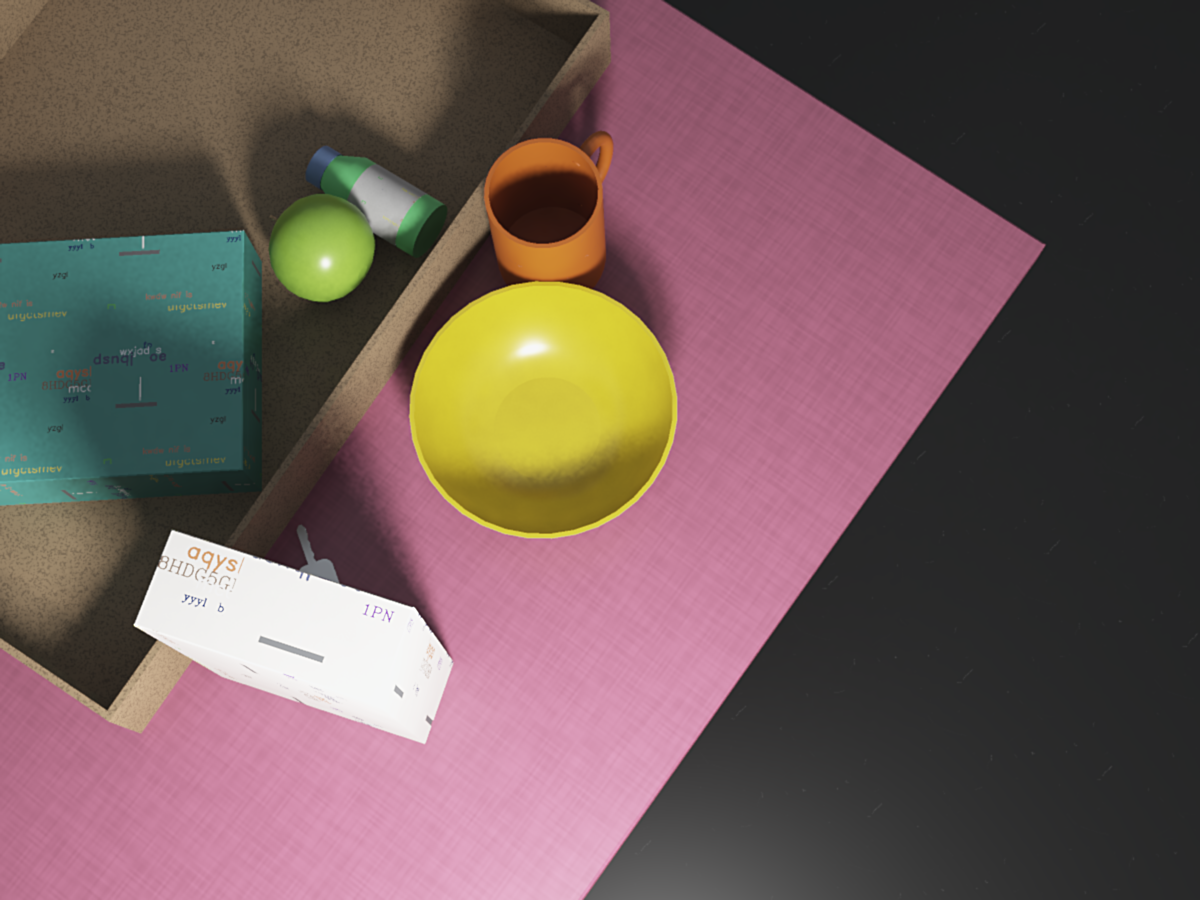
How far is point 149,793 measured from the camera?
1.184 metres

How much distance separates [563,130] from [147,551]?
0.434 meters

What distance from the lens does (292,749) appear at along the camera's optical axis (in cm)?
118.9

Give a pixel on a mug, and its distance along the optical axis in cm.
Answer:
[549, 210], 128.4 cm

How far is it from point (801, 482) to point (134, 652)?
1.578 ft

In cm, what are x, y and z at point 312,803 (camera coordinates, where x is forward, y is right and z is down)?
(118.0, -19.5, 24.0)

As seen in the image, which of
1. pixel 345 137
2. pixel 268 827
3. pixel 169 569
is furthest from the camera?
pixel 345 137

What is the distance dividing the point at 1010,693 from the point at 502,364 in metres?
1.046

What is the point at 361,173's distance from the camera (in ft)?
4.098

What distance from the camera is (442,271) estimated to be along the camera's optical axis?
1.231 m

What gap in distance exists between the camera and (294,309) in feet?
4.165

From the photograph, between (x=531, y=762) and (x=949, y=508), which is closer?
(x=531, y=762)

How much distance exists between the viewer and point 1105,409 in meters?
2.149

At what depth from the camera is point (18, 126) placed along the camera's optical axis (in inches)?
51.68

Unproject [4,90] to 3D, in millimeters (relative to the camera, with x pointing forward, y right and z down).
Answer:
(1321, -452, -273)

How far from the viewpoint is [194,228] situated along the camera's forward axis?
128.8 centimetres

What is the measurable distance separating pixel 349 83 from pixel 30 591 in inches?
17.40

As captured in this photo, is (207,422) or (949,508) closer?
(207,422)

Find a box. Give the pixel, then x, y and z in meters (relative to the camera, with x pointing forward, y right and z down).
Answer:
(297, 635), at (0.988, -0.172, 0.105)
